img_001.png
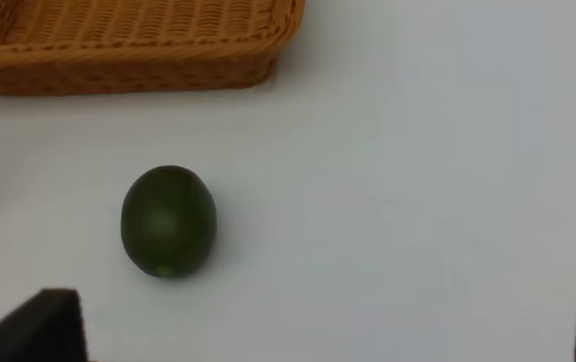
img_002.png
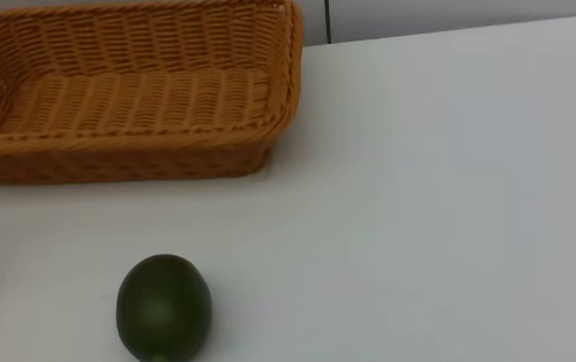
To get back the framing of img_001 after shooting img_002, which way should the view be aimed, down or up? down
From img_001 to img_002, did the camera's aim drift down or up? up
